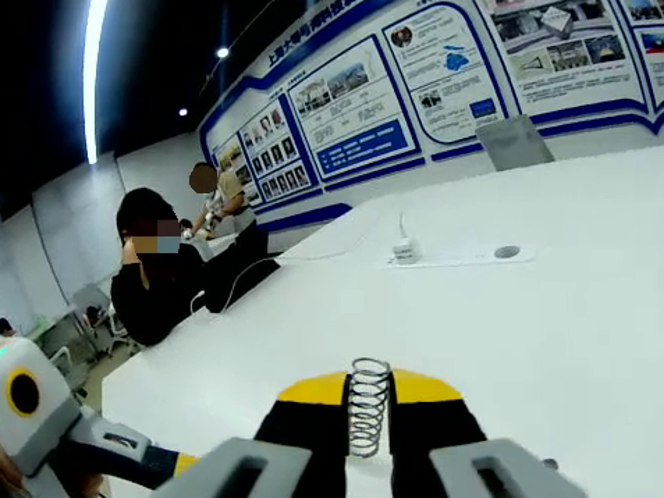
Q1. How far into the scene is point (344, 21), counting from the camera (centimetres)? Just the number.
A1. 194.9

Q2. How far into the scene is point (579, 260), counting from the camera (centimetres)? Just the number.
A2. 26.8

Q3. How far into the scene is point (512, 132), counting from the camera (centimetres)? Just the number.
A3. 114.8

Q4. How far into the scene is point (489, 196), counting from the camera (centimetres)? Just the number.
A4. 64.4

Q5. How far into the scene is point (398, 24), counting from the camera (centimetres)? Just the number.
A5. 170.3

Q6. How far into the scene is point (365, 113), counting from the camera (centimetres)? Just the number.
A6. 231.4

